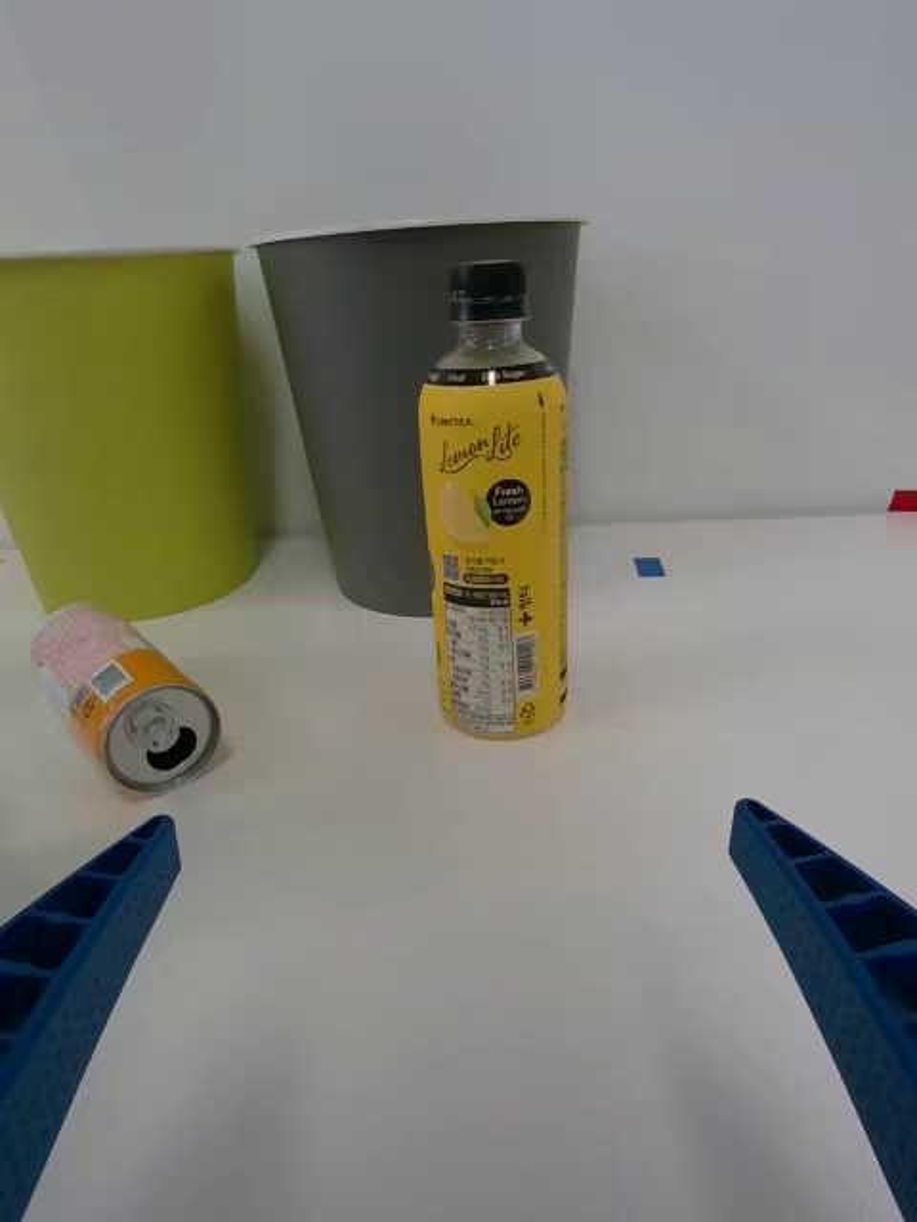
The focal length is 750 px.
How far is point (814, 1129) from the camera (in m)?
0.191
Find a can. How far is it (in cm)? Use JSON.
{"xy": [113, 690], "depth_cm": 32.4}
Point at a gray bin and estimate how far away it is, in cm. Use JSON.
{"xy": [358, 337], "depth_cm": 40.5}
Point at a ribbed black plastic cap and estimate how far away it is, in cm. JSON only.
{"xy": [491, 291], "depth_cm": 28.1}
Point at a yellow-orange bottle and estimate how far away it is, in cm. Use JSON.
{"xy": [491, 430], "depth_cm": 29.1}
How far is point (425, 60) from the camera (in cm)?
49.4
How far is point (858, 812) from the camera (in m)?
0.297
